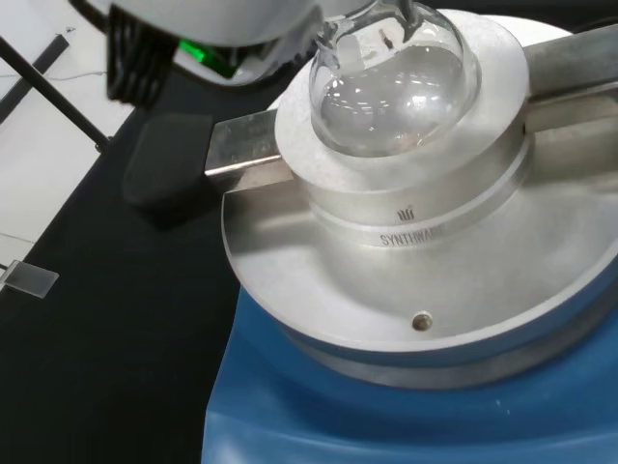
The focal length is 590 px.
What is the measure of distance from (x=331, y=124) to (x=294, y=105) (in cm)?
2.4

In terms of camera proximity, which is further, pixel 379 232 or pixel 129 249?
pixel 129 249

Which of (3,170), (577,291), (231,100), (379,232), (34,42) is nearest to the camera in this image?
(577,291)

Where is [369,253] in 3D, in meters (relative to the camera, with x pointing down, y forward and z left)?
(0.007, 0.184, -0.018)

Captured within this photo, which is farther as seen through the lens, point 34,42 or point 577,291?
point 34,42

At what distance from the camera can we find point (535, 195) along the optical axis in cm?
17.3

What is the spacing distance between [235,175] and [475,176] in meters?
0.079

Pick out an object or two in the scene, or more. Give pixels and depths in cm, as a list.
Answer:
- black knob [169,163]: 20.6 cm
- silver metal block [406,242]: 17.8 cm
- flask [392,92]: 16.6 cm

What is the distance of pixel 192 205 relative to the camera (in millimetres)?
205

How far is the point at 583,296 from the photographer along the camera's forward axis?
158 mm

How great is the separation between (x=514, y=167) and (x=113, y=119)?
211.8 cm

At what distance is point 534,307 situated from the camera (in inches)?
6.11

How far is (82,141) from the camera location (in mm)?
2106

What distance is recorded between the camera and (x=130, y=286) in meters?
0.347

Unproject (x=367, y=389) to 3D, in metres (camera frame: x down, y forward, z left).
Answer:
(0.052, 0.197, -0.019)

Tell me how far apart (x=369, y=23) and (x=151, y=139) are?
3.68 inches

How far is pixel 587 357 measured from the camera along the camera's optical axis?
0.583 feet

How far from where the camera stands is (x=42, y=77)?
912 mm
